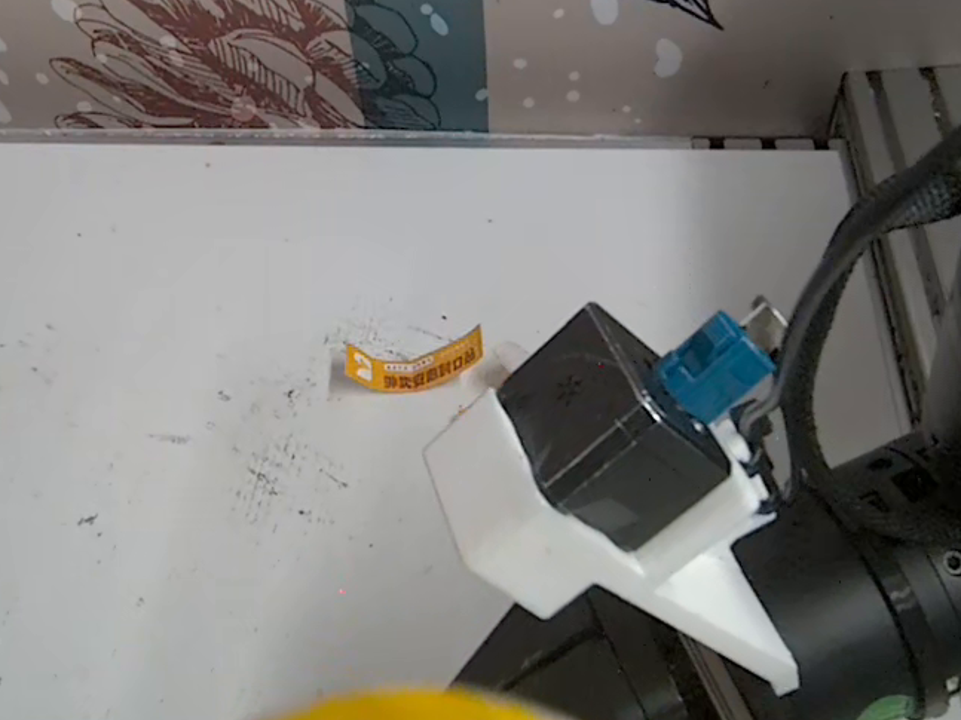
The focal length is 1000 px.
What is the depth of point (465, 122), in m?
0.687
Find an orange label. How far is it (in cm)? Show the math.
Pixel: (382, 373)
Edge pixels: (346, 372), (481, 355)
Apparent span = sqrt((481 - 346)^2 + (372 - 355)^2) = 136 px
Real span ≈ 6.7 cm
Distance from the camera = focal length * real span / apparent span = 1000 * 6.7 / 136 = 49.3 cm
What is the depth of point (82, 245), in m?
0.598
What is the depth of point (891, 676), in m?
0.229
